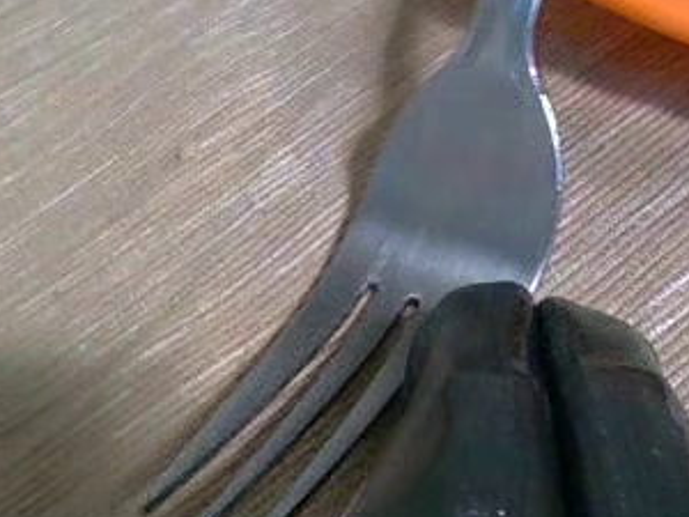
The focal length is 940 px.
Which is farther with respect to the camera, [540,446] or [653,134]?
[653,134]

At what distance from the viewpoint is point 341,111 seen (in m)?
0.14

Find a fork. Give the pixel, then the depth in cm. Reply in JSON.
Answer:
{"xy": [455, 175], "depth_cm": 11.7}

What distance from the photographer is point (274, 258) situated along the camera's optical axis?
0.412 feet

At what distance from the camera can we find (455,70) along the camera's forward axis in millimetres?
125

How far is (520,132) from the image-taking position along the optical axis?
11.8 centimetres

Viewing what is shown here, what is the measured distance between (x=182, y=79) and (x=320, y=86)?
2.4 cm

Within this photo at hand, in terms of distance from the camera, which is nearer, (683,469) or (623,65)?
(683,469)

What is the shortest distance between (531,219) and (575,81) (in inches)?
1.13

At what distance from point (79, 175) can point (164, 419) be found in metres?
0.05

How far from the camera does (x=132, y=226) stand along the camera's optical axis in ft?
0.45

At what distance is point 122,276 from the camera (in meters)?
0.13

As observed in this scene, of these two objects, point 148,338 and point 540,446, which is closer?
point 540,446

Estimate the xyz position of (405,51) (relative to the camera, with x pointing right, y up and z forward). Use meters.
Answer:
(0.010, 0.032, 0.143)

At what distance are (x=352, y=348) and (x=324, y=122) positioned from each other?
4.0 centimetres

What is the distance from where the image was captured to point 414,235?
0.383ft

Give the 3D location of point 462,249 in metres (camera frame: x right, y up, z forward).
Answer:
(0.015, 0.001, 0.114)

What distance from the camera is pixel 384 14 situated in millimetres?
150
